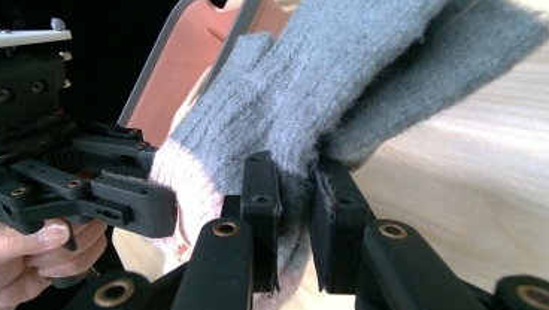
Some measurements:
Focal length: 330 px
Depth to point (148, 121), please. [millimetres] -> 430 millimetres
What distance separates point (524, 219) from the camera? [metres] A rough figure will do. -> 0.17 metres
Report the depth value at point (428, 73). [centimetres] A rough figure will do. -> 8 centimetres
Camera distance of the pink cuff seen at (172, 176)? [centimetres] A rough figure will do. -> 14 centimetres
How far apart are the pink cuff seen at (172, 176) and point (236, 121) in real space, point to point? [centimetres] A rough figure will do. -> 4 centimetres
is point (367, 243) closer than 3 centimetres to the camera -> No
